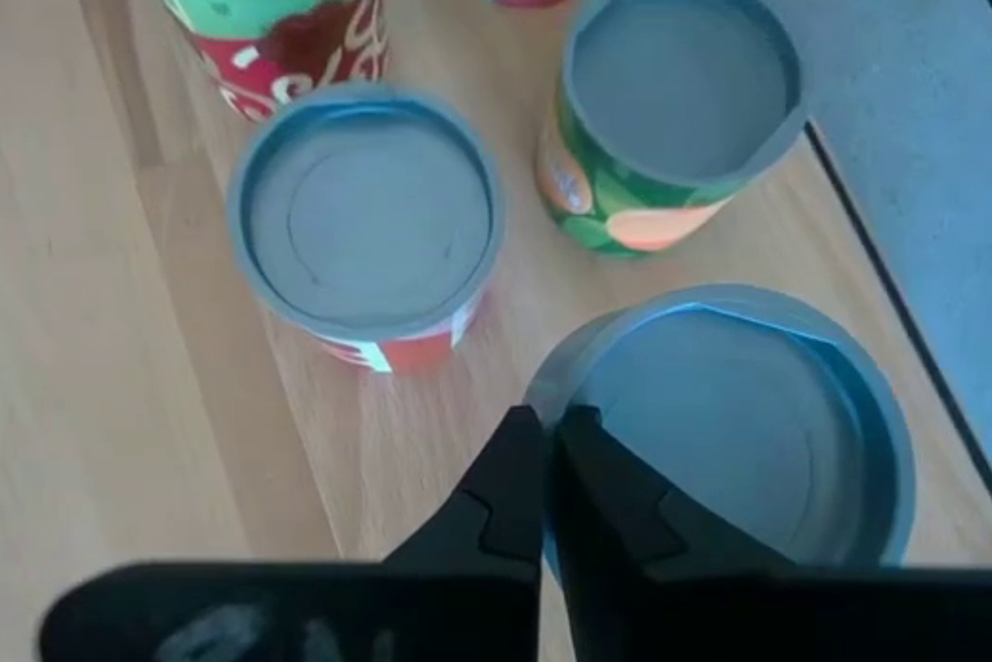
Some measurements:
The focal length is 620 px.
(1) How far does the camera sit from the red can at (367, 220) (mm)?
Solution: Maybe 150 millimeters.
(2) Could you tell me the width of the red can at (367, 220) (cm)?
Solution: Just about 6.5 centimeters.
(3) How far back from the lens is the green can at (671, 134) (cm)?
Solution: It's about 15.9 centimeters away.
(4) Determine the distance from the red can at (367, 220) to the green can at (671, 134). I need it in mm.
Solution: It comes to 81 millimeters.
